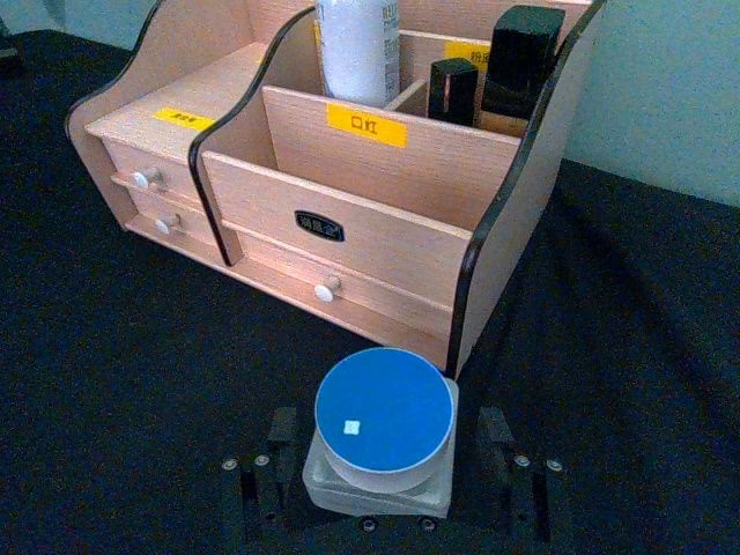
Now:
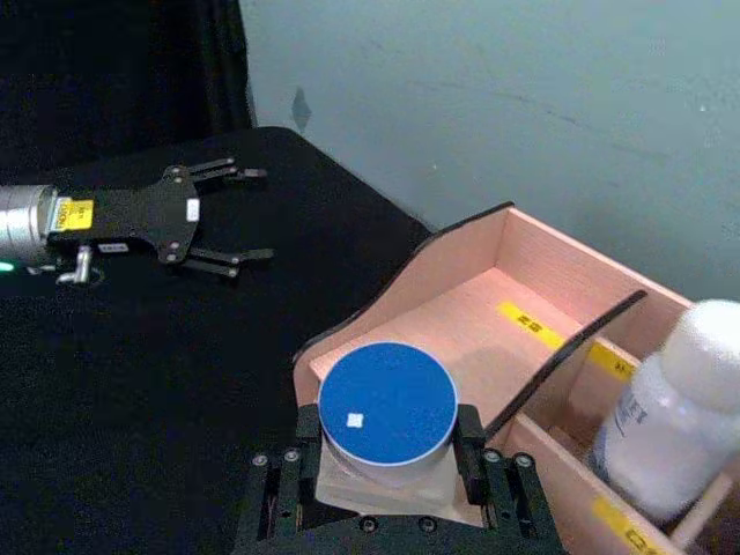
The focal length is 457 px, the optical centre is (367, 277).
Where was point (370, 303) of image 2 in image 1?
[128, 64]
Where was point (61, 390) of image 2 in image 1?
out of view
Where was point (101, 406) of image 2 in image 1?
out of view
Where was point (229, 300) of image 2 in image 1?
[20, 167]
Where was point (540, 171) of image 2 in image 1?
out of view
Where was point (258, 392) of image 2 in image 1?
[70, 217]
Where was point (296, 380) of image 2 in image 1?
[80, 150]
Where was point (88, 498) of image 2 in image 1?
out of view
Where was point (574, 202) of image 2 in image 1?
out of view
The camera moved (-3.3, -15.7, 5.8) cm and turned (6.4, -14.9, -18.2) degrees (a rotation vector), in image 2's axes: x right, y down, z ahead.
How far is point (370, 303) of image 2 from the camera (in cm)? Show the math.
In image 1: (128, 64)
Lens distortion: small
Without the rotation = (128, 64) rotated by (-6.4, 14.9, 18.2) degrees = (329, 98)
Disparity in y = 98 - 303 = -205 px
Pixels from centre = 98 - 277 = -179 px
Depth = (focal length * move down - pixels from centre * move ahead) / disparity = (457 * (-15.7) - (-179) * 5.8) / (-205) = (-7174.9 - (-1038.2)) / (-205) = -6136.7 / (-205) = 29.9 cm
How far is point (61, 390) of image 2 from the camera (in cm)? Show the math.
In image 1: out of view, so can't triangulate
Depth by eye: about 37.2 cm
